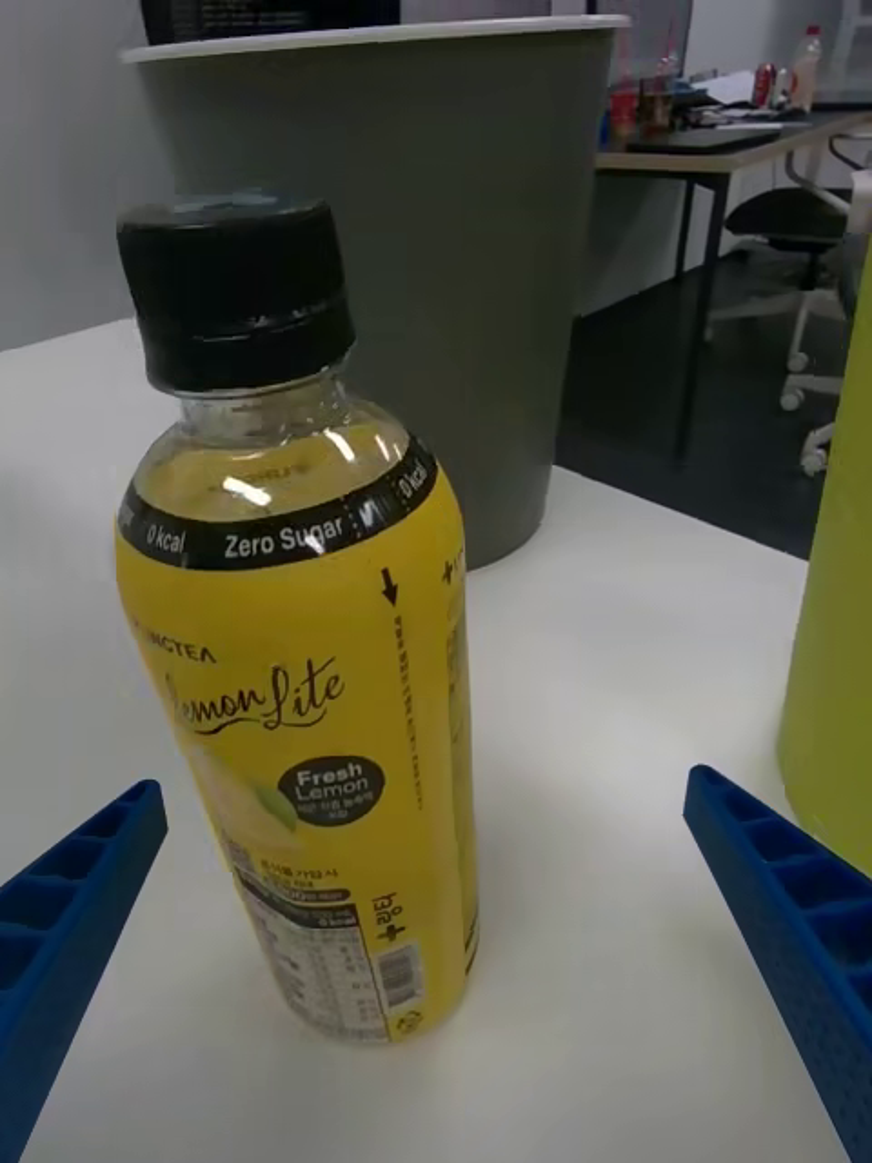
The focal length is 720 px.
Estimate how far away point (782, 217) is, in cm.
229.2
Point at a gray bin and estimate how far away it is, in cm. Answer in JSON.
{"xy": [416, 273], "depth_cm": 27.0}
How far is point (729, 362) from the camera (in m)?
2.491
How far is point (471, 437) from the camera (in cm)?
32.5
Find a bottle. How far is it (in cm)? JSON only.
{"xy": [300, 727], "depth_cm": 12.1}
